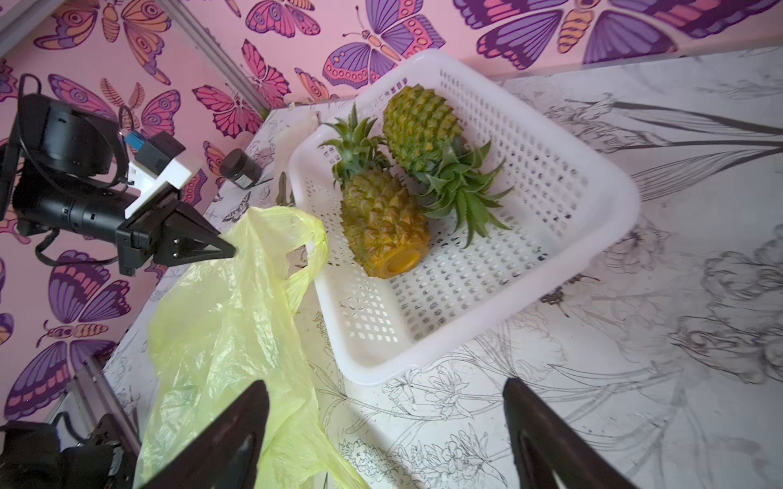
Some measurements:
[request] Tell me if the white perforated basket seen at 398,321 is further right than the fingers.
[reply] yes
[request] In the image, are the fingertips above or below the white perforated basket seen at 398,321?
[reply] below
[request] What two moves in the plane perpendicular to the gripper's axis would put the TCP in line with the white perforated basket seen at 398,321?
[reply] right: 1.4 centimetres and down: 14.6 centimetres
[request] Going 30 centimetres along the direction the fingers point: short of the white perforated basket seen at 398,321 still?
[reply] no
